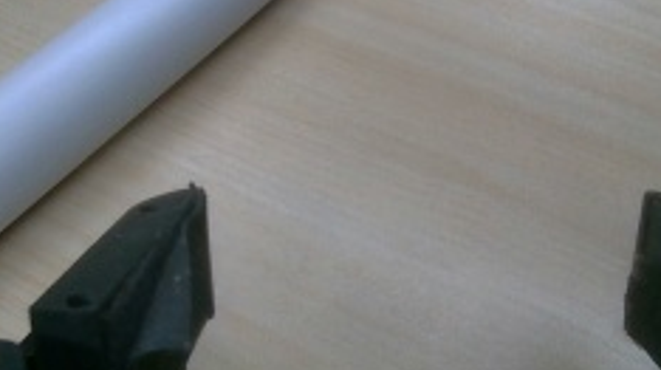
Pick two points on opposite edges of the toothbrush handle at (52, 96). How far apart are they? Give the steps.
Actual size ≈ 2.5 cm
Edge pixels: (27, 62), (92, 151)
Apparent size = sqrt((92 - 27)^2 + (151 - 62)^2) = 110 px
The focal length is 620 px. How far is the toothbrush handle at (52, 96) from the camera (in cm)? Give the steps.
Distance = focal length * actual size / apparent size = 620 * 2.5 / 110 = 14.1 cm
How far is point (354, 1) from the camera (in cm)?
17.4
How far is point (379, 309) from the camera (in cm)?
13.5
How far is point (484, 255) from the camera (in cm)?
13.9
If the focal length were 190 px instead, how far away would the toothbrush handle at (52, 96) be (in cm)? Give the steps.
Distance = focal length * actual size / apparent size = 190 * 2.5 / 110 = 4.3 cm
